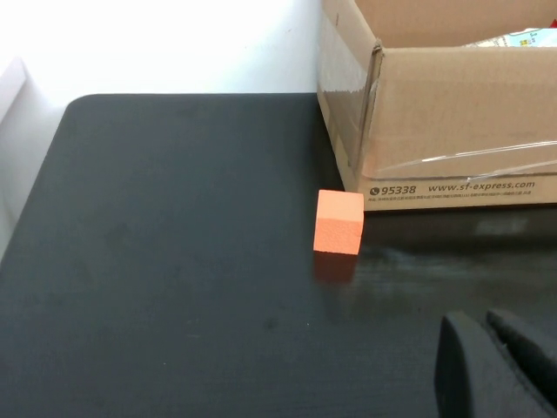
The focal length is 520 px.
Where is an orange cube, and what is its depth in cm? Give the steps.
Location: (338, 222)
Opposite edges: (336, 253), (342, 192)
Apparent size = √((342 − 336)² + (253 − 192)²) = 61 px
Actual size ≈ 5.0 cm
Distance = focal length × actual size ÷ apparent size = 520 × 5.0 ÷ 61 = 42.6 cm
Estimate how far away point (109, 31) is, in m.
0.590
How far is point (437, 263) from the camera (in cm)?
42.1
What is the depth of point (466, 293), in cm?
39.8
